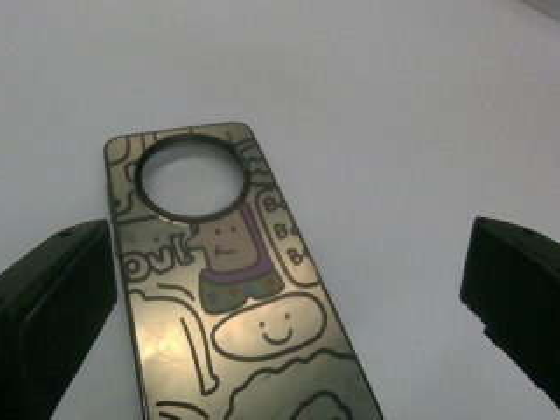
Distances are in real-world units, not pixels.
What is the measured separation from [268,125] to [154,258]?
0.119m

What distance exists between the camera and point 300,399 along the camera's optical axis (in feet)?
0.454

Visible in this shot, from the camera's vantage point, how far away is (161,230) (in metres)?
0.166

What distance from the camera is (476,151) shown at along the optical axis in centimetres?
25.7

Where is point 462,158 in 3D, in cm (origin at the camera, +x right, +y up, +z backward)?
(11.6, 3.3, -25.1)

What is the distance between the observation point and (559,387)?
71 millimetres

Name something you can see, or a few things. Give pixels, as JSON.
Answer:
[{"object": "door hanger", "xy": [230, 289]}]

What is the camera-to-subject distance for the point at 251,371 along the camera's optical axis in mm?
140

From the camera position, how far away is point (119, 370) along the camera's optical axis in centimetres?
14.3

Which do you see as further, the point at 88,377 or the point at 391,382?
the point at 391,382

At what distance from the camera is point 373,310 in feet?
0.587

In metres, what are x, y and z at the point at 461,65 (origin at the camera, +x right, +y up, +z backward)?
(0.146, 0.117, -0.318)

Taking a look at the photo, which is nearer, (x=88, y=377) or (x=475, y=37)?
(x=88, y=377)

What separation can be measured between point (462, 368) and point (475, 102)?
0.199m

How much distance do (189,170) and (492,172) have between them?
187 millimetres

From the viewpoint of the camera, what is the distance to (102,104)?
0.225 m

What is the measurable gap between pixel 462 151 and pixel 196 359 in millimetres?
210

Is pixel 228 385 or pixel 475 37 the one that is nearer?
pixel 228 385
